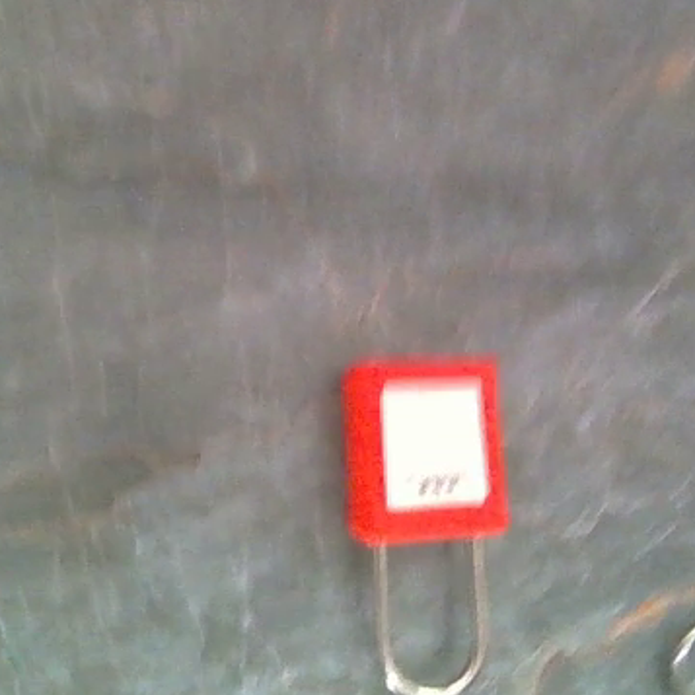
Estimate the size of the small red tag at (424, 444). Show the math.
True span: about 4.5 cm
Endpoints: (421, 362), (429, 539)
Span in the image = sqrt((429 - 421)^2 + (539 - 362)^2) = 177 px
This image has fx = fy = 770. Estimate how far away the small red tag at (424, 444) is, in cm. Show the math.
Depth = focal length * true span / span in the image = 770 * 4.5 / 177 = 19.6 cm
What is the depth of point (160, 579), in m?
0.193
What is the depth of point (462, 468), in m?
0.199
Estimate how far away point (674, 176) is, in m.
0.259
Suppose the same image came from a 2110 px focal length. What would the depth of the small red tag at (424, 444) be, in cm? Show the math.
Depth = focal length * true span / span in the image = 2110 * 4.5 / 177 = 53.6 cm
